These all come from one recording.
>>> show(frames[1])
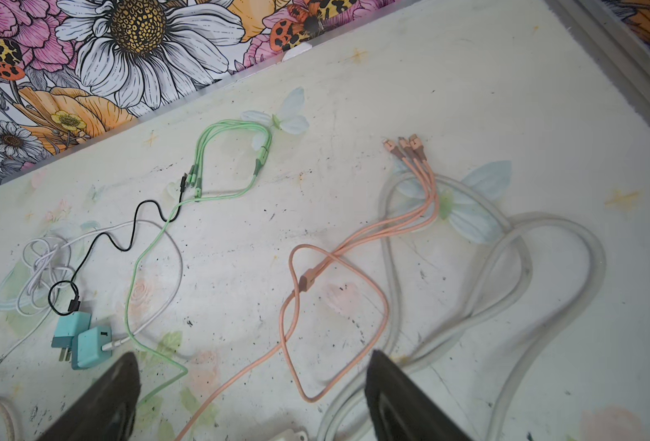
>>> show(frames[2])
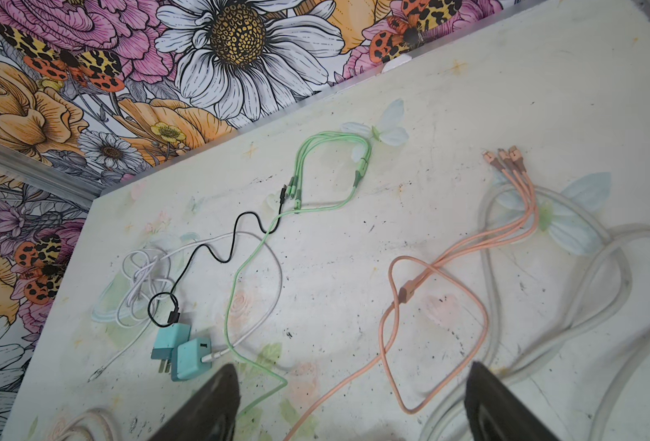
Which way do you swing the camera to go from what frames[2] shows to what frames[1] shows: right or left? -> right
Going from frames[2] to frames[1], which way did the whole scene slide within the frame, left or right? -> left
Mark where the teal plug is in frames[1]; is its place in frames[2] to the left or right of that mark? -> right
